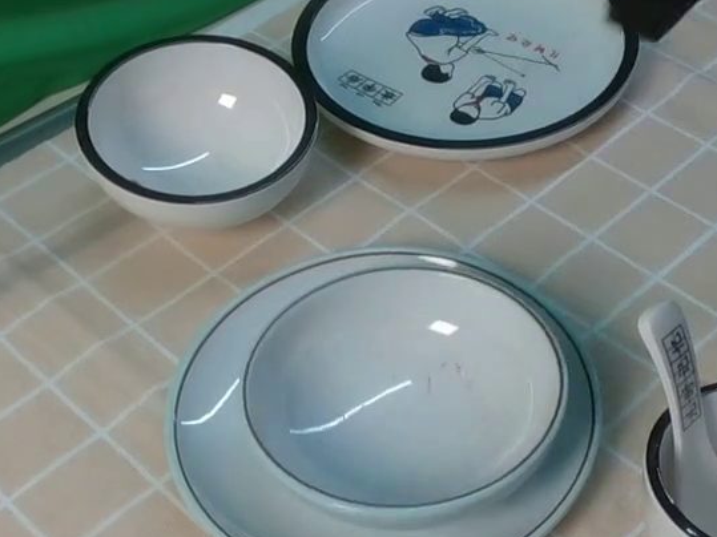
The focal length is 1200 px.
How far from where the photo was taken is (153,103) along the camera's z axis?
0.611 m

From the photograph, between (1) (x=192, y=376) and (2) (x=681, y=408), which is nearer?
(2) (x=681, y=408)

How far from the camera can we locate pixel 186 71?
0.615 meters

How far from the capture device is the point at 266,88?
607 millimetres

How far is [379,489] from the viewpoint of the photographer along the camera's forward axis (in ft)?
1.580

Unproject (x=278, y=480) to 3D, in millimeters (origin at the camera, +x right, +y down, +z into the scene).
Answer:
(-32, 86, 483)

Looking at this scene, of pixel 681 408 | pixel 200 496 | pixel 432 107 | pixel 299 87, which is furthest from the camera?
pixel 432 107

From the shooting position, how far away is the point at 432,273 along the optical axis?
0.542 m

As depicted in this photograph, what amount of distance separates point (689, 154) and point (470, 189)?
0.385 feet

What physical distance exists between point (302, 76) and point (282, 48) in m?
0.057

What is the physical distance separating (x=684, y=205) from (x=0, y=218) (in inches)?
13.50

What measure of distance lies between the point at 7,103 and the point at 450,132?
0.239m

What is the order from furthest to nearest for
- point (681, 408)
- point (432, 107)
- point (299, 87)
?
point (432, 107), point (299, 87), point (681, 408)

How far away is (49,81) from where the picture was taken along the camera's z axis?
2.222 feet

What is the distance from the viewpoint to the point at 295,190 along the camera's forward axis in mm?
621

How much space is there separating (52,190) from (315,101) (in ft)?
0.469

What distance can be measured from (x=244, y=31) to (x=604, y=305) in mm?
292

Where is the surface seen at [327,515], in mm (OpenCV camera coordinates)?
(-12, 97, 467)

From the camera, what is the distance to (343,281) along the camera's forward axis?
0.538m

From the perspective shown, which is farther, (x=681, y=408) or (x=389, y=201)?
(x=389, y=201)

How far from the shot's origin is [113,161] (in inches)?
22.88

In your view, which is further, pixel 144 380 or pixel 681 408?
pixel 144 380

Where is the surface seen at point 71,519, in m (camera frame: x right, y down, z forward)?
(-0.116, 0.102, 0.489)
